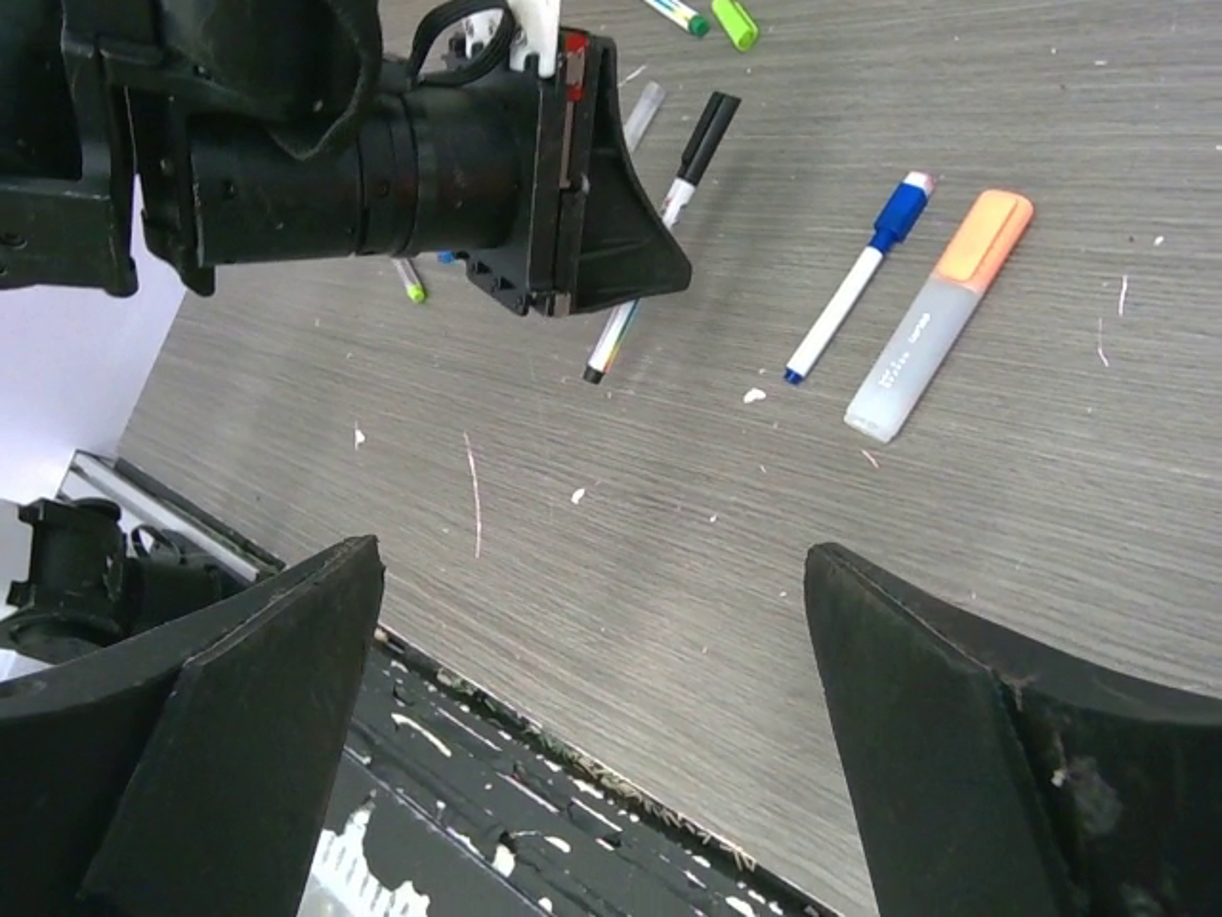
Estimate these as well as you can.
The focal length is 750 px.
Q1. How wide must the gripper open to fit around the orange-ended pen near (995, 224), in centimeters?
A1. About 2.3cm, judging by the image.

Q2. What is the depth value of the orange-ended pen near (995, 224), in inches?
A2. About 12.2in.

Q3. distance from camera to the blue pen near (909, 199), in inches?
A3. Its depth is about 13.3in.

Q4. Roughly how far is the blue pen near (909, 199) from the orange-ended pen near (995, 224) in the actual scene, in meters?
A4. Best guess: 0.042m.

